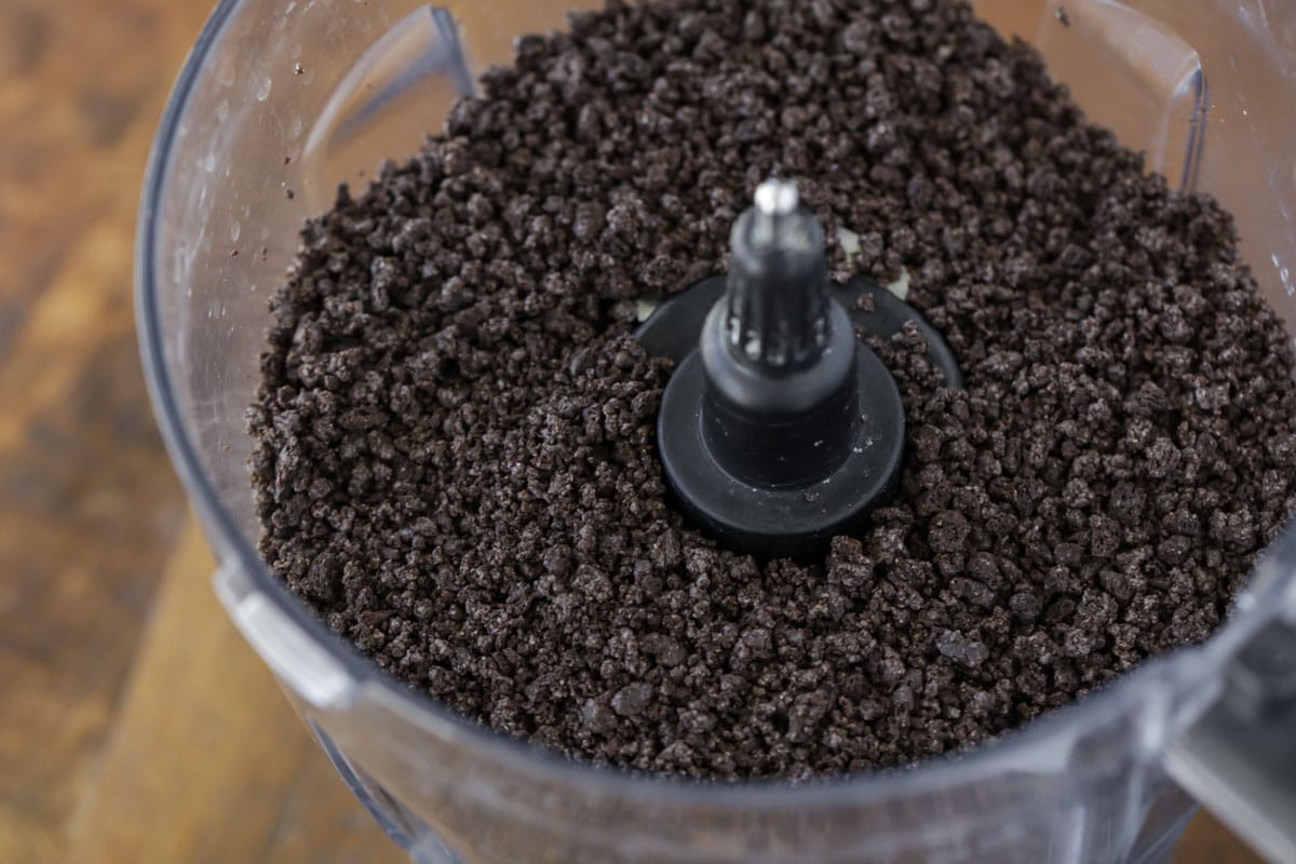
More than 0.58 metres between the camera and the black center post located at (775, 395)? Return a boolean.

false

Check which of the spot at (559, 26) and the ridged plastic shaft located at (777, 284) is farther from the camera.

Probably the spot at (559, 26).

